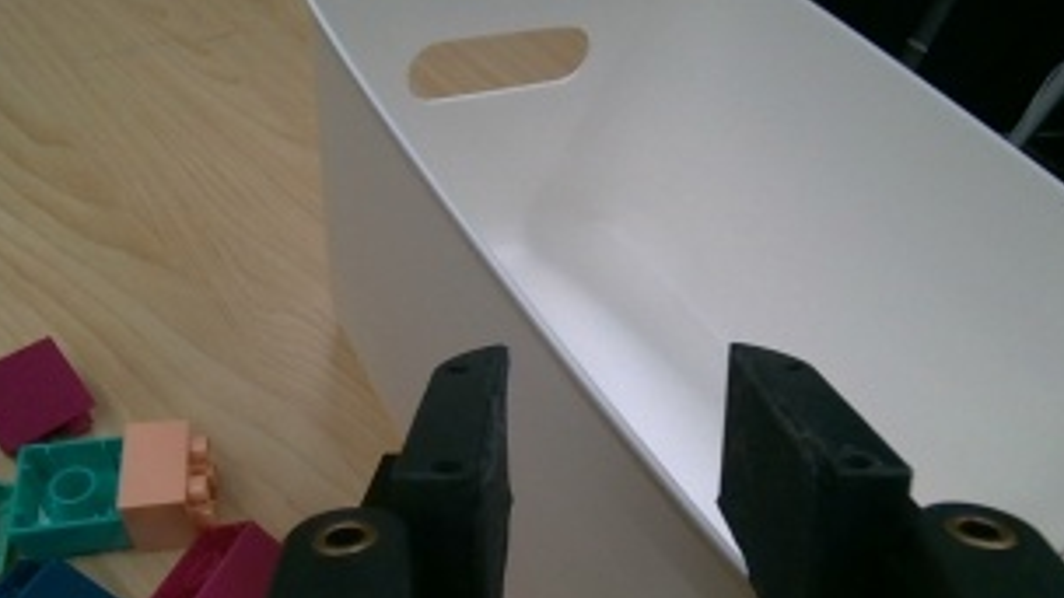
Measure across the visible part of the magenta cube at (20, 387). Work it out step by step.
True span ≈ 2.9 cm
Edge pixels: (7, 359), (44, 438)
Span in pixels = sqrt((44 - 7)^2 + (438 - 359)^2) = 87 px
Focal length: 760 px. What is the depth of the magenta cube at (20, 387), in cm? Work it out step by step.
Distance = focal length * true span / span in pixels = 760 * 2.9 / 87 = 25.3 cm
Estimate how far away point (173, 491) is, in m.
0.234
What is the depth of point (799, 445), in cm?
7.6
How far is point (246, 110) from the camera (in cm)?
40.8
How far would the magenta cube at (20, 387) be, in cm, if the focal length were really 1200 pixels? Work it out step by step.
Distance = focal length * true span / span in pixels = 1200 * 2.9 / 87 = 40.0 cm
